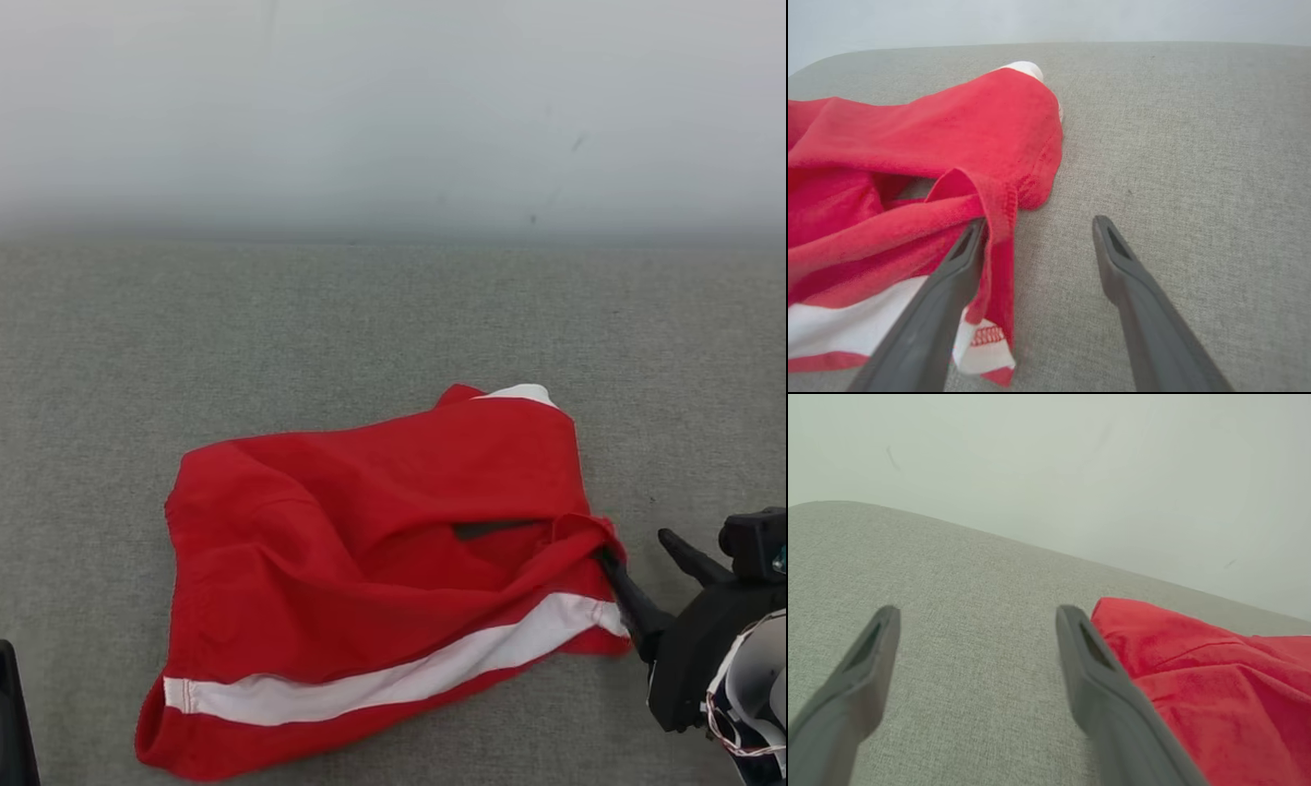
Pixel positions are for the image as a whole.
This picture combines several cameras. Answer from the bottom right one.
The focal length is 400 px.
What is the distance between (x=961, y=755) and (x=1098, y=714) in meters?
0.140

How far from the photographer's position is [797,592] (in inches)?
10.11

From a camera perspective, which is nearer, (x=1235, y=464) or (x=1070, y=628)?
(x=1070, y=628)

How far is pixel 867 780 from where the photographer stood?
0.166m

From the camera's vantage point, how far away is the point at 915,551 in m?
0.357

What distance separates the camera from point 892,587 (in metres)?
0.294

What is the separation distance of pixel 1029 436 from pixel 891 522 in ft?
0.887

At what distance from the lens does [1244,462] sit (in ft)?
2.015

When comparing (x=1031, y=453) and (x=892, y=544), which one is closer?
(x=892, y=544)

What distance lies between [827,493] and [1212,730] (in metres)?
0.650

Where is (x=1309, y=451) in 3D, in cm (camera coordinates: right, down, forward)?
(35.7, -19.2, 61.1)

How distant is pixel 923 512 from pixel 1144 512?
350 mm

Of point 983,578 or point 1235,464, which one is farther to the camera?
point 1235,464

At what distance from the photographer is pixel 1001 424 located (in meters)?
0.578

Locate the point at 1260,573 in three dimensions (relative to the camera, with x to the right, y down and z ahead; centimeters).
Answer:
(33.0, -2.5, 68.8)

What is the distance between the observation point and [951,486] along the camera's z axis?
61.1 centimetres

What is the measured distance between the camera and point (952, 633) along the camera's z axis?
0.265m
